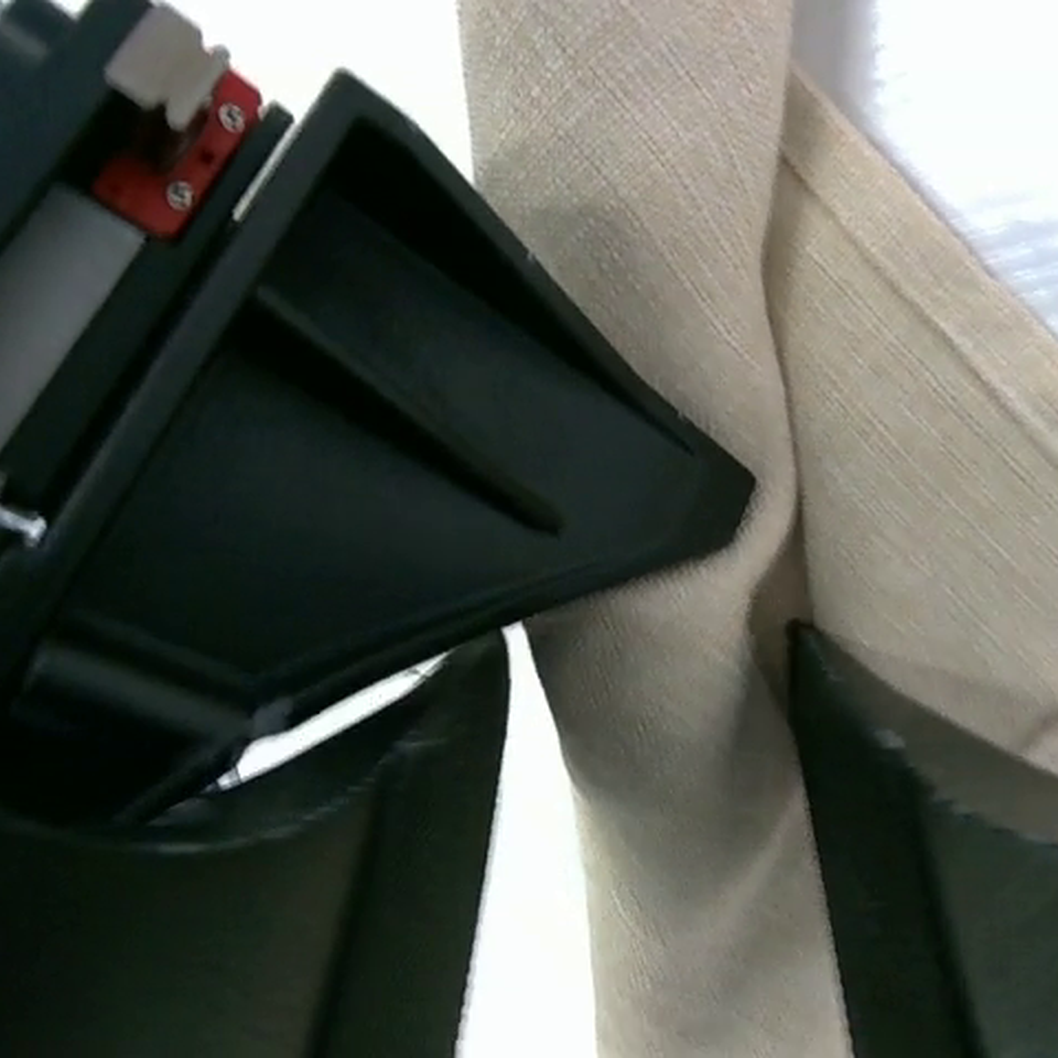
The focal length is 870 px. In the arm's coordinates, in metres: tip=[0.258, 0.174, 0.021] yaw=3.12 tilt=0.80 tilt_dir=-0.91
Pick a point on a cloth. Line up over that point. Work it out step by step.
Cloth: at (968, 512)
Where the gripper would land: (648, 651)
Error right in the picture ≈ 0.047 m
Error up in the picture ≈ 0.028 m
Picture right, in the arm's axes = (cos(yaw), sin(yaw)) = (cos(3.12), sin(3.12)) = (-1.000, 0.022)
Picture up, in the arm's axes = (-sin(yaw), cos(yaw)) = (-0.022, -1.000)
Move = error right · picture right + error up · picture up = 0.047 · (-1.000, 0.022) + 0.028 · (-0.022, -1.000) = (-0.048, -0.027) m
Target = tip + move = (0.258, 0.174) + (-0.048, -0.027) = (0.210, 0.147) m
Length of the move = √((-0.048)² + (-0.027)²) = 0.055 m
Lined up before moving (within 0.02 m)? 0.055 ≥ 0.02, so no
